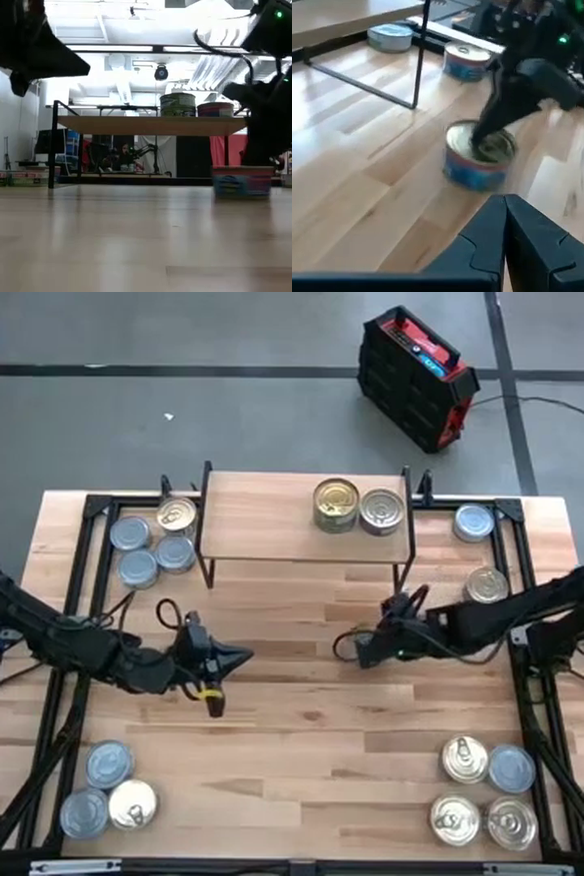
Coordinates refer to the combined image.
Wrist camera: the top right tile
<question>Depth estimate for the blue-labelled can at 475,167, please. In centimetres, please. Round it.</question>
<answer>34 centimetres or so.</answer>
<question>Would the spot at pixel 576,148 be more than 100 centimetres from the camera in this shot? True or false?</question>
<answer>False.</answer>
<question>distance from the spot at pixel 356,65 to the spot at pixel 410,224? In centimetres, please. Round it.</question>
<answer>Approximately 35 centimetres.</answer>
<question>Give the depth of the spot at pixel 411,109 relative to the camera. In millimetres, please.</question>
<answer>The depth is 472 millimetres.</answer>
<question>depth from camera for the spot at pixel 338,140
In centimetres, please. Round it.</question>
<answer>39 centimetres from the camera.</answer>
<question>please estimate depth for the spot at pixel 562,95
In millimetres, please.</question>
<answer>264 millimetres.</answer>
